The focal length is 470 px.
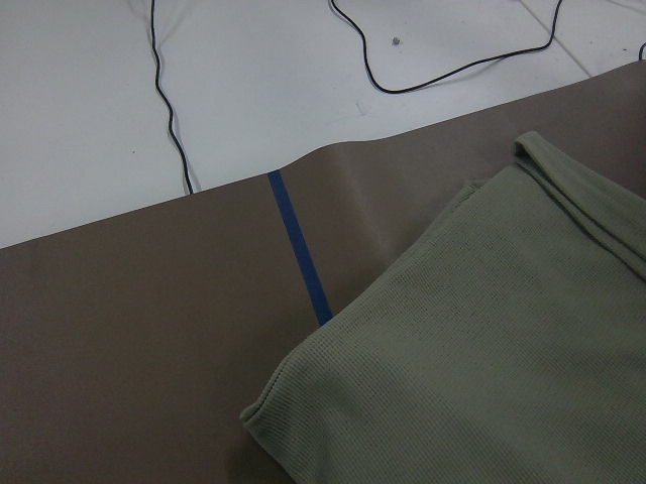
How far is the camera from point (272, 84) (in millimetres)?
586

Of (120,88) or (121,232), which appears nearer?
(121,232)

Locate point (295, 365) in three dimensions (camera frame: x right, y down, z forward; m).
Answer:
(-0.018, 0.075, 0.291)

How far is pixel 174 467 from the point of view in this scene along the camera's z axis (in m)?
0.28

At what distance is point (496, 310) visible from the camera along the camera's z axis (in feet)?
1.02

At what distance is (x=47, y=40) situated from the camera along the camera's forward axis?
0.65m

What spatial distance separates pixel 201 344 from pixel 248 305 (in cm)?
4.0

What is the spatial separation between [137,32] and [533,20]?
0.54m

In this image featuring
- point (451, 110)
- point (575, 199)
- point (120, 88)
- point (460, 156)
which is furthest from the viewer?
point (120, 88)

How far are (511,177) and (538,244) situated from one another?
0.194 ft

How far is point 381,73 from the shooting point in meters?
0.59

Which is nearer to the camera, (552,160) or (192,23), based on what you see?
(552,160)

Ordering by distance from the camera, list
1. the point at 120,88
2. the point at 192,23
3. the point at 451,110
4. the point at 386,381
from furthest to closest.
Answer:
the point at 192,23, the point at 120,88, the point at 451,110, the point at 386,381

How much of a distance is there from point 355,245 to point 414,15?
1.458 ft

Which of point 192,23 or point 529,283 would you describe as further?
point 192,23

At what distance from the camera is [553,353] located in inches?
11.63

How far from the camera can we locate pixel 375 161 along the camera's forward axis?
1.244 ft

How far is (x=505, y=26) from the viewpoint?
61.9 cm

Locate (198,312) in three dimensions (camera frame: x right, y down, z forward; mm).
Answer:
(-86, 46, 324)

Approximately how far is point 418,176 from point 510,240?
3.34 inches

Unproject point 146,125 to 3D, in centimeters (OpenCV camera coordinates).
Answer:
(-21.1, -14.3, 56.0)

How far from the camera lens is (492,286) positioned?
1.053ft

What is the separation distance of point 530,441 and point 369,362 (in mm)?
102
